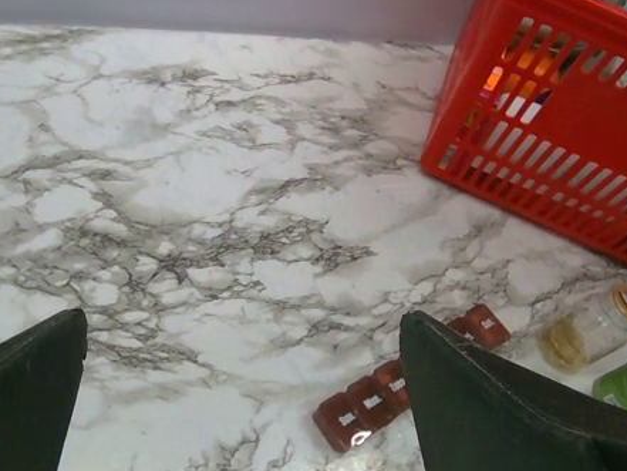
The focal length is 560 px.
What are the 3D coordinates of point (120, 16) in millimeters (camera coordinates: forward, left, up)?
(633, 224, 254)

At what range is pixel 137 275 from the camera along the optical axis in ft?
1.511

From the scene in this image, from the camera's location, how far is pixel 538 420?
7.9 cm

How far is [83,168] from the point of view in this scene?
1.659 feet

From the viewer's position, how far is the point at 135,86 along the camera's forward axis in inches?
23.09

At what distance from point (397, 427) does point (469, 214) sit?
0.867 feet

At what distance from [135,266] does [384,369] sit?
0.224 metres

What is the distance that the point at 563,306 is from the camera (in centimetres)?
58.2

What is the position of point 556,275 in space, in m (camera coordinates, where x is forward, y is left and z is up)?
(0.604, -0.254, -0.042)

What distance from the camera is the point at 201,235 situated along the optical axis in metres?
0.503

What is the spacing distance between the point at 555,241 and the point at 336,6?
386mm

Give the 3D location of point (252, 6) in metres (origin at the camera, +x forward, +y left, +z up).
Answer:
(0.676, 0.075, 0.277)

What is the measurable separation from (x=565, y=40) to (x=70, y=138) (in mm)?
444

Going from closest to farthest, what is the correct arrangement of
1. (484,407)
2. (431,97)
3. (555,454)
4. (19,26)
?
1. (555,454)
2. (484,407)
3. (19,26)
4. (431,97)

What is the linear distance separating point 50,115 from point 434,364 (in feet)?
1.703

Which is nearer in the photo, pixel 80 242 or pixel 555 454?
pixel 555 454

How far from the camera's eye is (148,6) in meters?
0.634

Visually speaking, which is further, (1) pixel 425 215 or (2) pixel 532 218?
(2) pixel 532 218

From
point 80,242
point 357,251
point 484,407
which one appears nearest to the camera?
point 484,407

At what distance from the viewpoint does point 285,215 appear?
1.785 feet

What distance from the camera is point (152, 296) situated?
45.4 cm

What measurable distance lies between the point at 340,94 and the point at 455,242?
0.742 feet

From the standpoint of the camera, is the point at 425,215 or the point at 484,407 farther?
the point at 425,215
